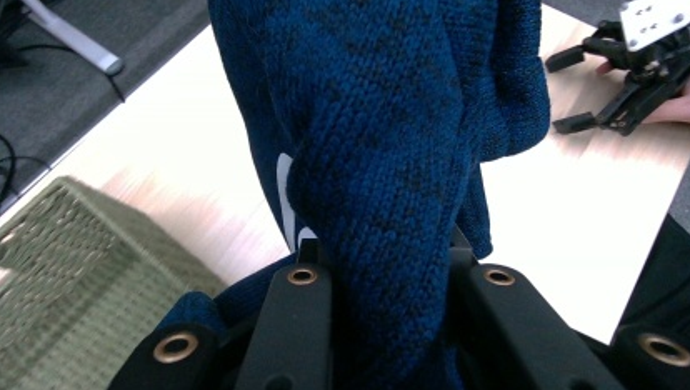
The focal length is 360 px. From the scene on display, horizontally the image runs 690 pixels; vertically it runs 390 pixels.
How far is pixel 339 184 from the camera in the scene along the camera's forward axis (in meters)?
0.076

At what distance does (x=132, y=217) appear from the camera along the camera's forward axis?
340 mm

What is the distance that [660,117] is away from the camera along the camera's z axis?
377mm

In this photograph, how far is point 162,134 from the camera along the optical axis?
439 millimetres

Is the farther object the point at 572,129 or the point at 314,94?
the point at 572,129

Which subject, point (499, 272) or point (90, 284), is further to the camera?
point (90, 284)

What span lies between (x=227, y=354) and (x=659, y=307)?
1.856ft

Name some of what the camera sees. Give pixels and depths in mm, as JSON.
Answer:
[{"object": "blue knit", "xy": [385, 147], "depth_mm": 76}]

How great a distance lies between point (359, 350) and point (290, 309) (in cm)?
2.0

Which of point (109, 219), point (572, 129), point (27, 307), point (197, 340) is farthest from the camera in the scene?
point (572, 129)

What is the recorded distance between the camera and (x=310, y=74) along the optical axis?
78 mm

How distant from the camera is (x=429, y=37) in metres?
0.079

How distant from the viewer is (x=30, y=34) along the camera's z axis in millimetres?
1393

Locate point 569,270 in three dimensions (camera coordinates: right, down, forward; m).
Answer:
(0.233, 0.079, 0.372)

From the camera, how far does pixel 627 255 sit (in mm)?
376

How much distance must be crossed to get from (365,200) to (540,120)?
9.3 centimetres

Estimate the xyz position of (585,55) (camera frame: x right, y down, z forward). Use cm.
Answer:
(31.3, -18.1, 46.7)

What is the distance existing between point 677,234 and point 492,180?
29.5cm
